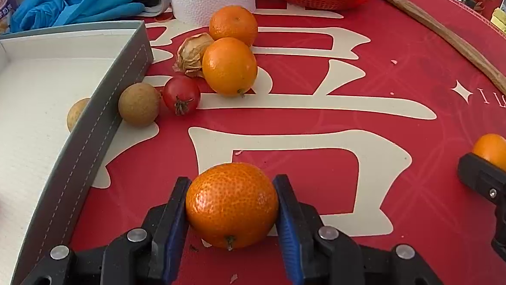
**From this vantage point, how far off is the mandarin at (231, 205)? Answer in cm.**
9.0 cm

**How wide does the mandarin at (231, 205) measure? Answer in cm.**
3.5 cm

